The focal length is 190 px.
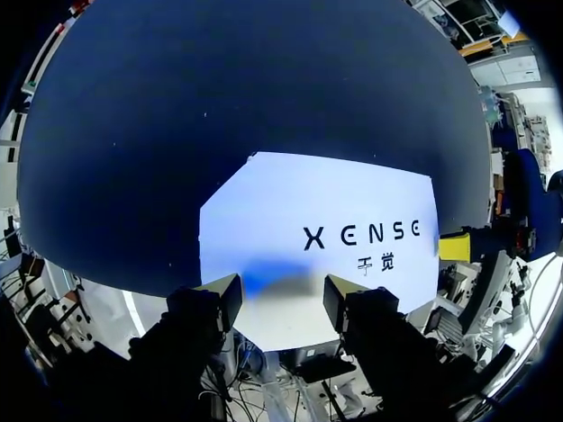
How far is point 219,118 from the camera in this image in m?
0.151

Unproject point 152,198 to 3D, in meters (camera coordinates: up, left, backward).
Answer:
(0.011, 0.119, -0.147)

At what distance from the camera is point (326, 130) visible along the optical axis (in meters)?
0.174

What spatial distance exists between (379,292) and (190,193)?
158mm

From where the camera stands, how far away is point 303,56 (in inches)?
6.19

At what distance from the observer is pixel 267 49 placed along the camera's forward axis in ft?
0.486

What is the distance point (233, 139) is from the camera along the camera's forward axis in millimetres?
157

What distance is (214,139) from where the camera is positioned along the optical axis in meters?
0.154

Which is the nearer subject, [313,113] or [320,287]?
[320,287]

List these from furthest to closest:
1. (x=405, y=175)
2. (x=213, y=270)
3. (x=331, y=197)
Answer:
1. (x=405, y=175)
2. (x=331, y=197)
3. (x=213, y=270)

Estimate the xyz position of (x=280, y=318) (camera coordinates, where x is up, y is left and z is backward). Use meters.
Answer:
(-0.074, 0.001, -0.115)

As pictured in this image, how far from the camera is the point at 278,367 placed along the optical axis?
0.788 m

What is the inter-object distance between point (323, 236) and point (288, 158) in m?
0.065

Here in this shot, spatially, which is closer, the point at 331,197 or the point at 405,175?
the point at 331,197

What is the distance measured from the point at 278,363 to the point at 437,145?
1168 mm

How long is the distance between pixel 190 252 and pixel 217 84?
0.534 ft

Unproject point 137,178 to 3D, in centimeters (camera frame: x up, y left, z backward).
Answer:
(3.0, 13.7, -14.1)

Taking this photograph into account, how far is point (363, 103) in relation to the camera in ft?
0.589

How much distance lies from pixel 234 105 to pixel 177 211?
0.110m

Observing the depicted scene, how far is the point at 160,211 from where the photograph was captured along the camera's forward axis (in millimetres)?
150

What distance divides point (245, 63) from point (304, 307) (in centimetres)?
22.4

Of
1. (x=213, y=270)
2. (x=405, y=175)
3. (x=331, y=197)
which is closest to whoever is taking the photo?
(x=213, y=270)

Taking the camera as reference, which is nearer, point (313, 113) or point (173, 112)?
point (173, 112)
